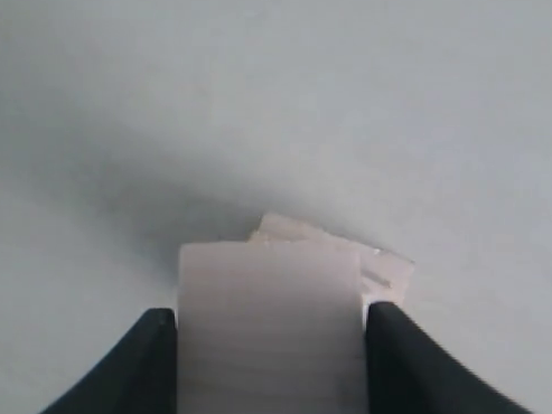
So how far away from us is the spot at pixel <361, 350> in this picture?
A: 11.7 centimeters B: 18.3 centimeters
A
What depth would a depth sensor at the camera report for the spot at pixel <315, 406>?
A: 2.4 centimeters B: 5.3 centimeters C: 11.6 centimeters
C
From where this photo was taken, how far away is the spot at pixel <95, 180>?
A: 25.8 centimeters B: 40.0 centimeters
B
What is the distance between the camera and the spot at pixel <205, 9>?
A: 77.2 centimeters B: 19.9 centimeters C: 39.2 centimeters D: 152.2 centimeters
C
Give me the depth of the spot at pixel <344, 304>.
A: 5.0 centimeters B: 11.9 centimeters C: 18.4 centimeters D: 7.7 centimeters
B
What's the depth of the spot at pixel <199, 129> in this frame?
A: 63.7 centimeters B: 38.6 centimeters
B
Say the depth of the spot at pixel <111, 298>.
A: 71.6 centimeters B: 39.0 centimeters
B
